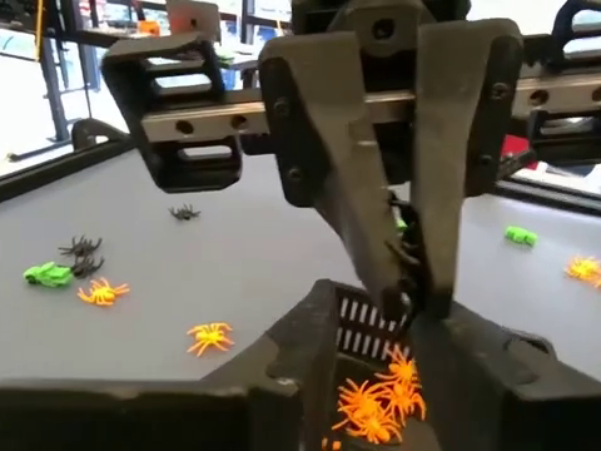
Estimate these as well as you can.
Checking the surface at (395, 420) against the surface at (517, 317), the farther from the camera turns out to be the surface at (517, 317).
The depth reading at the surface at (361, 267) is 10.0 centimetres.
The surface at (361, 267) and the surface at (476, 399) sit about 4.4 centimetres from each other.
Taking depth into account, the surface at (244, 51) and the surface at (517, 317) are 216.7 centimetres apart.
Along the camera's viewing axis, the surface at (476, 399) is 6.2 centimetres out.
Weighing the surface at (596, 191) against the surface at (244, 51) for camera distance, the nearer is the surface at (596, 191).
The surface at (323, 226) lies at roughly 45.9 centimetres from the camera.
